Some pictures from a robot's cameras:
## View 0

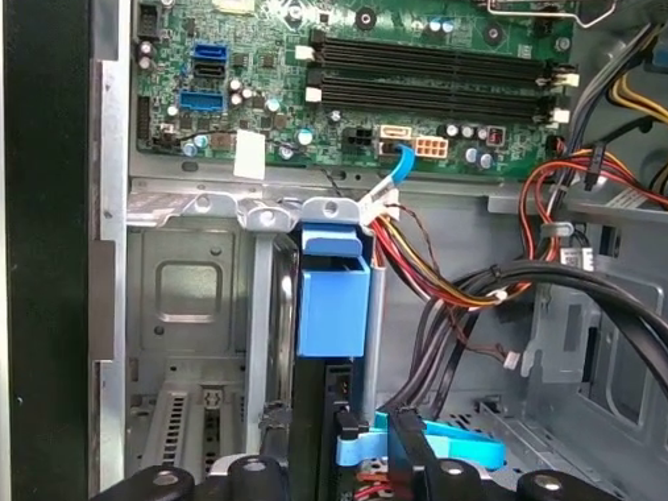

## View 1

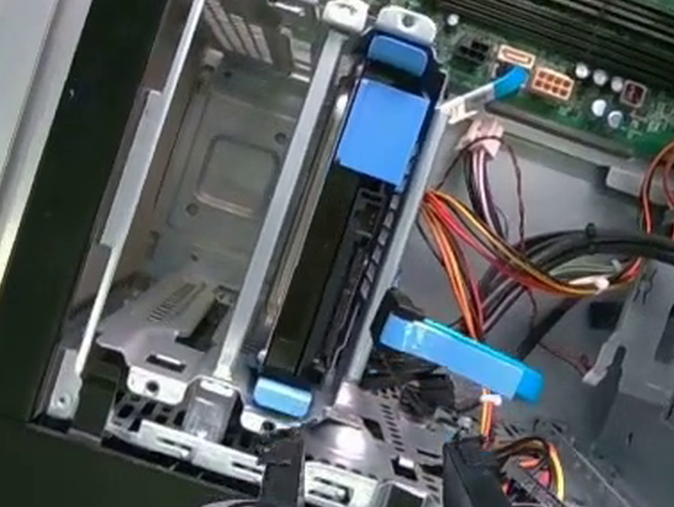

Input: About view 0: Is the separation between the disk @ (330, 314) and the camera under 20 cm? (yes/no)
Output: Yes
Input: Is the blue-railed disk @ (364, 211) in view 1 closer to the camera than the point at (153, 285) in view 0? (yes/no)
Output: Yes
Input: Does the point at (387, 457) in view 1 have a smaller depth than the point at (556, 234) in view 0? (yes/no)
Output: Yes
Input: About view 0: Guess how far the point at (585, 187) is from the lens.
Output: About 29.3 cm
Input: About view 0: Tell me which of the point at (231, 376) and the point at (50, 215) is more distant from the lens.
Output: The point at (231, 376)
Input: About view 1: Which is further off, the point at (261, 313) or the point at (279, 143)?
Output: The point at (279, 143)
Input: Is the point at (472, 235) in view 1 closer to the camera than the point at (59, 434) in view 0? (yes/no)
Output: No
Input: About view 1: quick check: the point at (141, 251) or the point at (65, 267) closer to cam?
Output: The point at (65, 267)
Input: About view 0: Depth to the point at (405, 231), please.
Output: About 32.0 cm
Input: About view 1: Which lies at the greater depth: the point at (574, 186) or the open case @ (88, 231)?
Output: The point at (574, 186)
